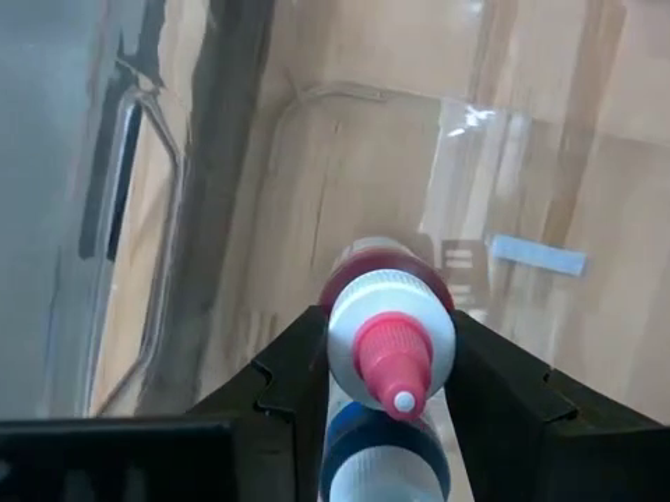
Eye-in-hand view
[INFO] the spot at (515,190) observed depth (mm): 188
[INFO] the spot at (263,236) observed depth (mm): 198
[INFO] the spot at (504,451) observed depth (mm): 71
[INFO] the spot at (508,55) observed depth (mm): 184
